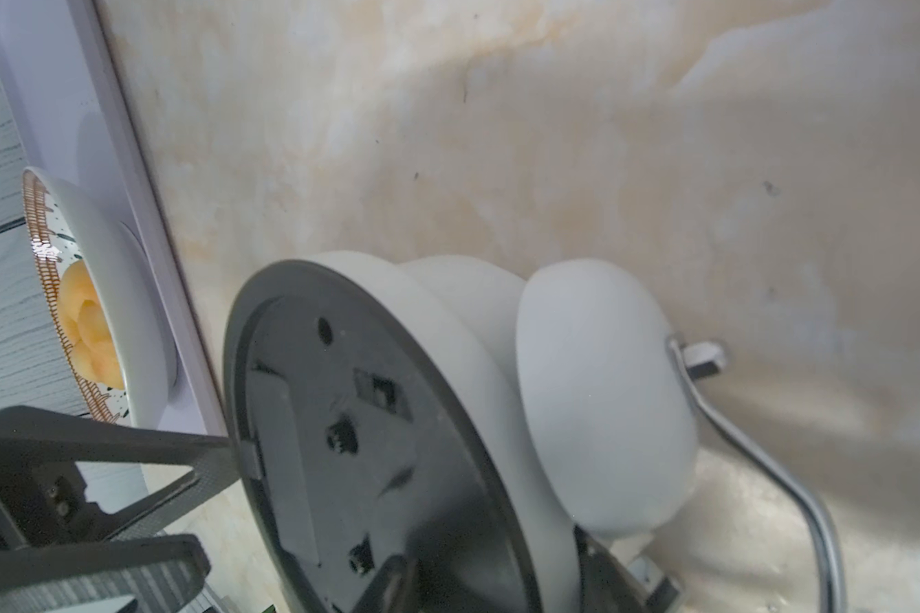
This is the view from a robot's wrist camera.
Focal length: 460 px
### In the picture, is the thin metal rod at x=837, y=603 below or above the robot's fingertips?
Below

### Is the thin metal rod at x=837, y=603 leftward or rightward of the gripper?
Right

